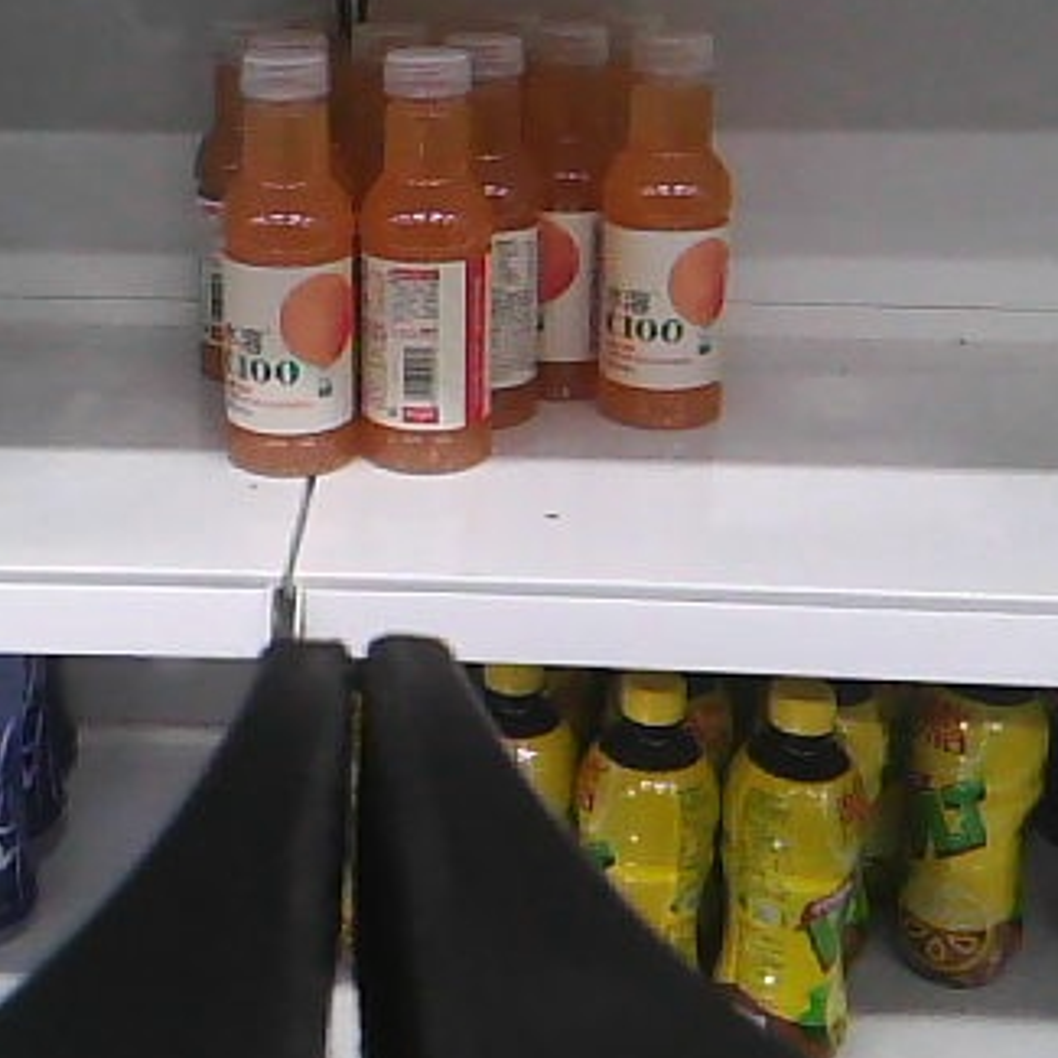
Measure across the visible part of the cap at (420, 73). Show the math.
Physical size ≈ 3.8 cm
Endpoints: (385, 73), (470, 73)
Size in the image = 470 - 385 = 85 px
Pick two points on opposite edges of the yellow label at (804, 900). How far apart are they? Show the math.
Physical size ≈ 5.3 cm
Endpoints: (729, 895), (846, 904)
Size in the image = √((846 - 729)² + (904 - 895)²) = 117 px
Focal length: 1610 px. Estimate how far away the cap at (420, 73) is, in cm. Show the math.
Depth = focal length · physical size / size in the image = 1610 · 3.8 / 85 = 72.0 cm
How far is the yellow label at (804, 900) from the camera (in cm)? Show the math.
Depth = focal length · physical size / size in the image = 1610 · 5.3 / 117 = 72.9 cm
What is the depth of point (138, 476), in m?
0.767
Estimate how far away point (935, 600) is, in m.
0.645
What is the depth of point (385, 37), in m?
0.792
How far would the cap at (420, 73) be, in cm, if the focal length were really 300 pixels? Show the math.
Depth = focal length · physical size / size in the image = 300 · 3.8 / 85 = 13.4 cm
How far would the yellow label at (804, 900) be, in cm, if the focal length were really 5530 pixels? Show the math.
Depth = focal length · physical size / size in the image = 5530 · 5.3 / 117 = 250.5 cm
